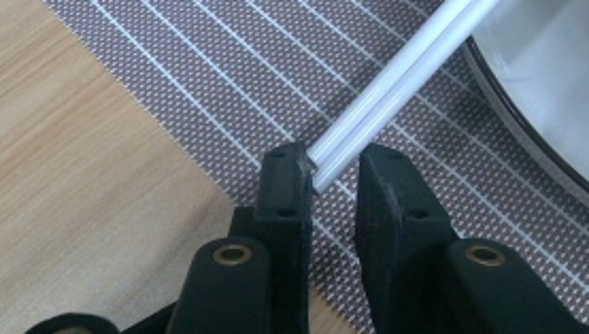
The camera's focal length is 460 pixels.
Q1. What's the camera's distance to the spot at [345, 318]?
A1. It's roughly 5 inches from the lens.

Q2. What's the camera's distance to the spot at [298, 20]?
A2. It's roughly 6 inches from the lens.

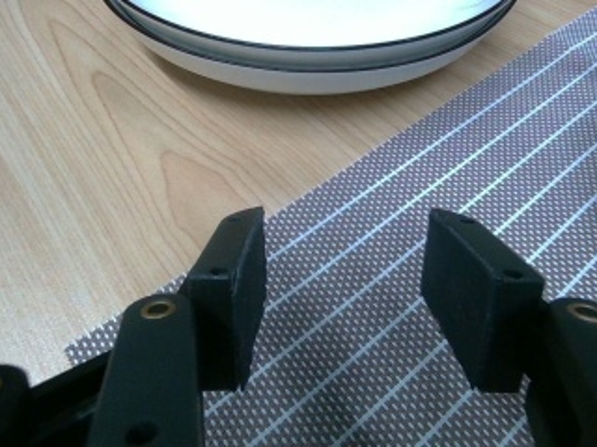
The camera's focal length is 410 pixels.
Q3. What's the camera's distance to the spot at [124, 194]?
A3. It's roughly 5 inches from the lens.

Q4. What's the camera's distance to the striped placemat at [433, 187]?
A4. It's roughly 6 inches from the lens.

